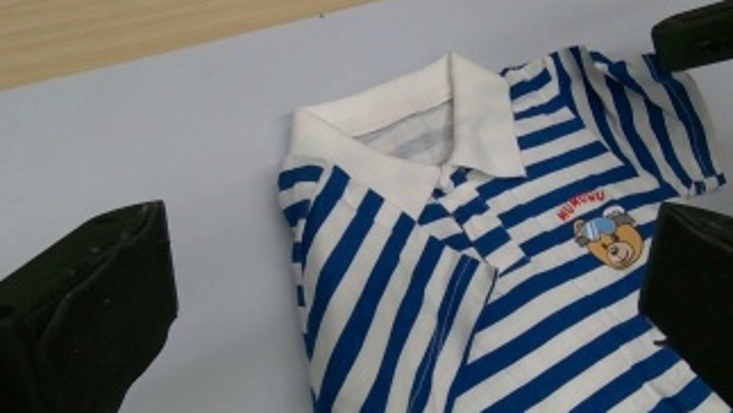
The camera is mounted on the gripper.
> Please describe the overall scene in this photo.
A striped polo shirt lies on a pale, smooth surface, with a light wood-toned area visible in the upper left corner. Dark gripper parts extend into the view from the left and right edges.
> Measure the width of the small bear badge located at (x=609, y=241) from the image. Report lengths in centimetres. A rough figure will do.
3 centimeters
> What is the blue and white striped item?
A short-sleeved polo shirt.
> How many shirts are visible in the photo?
There is one shirt visible.
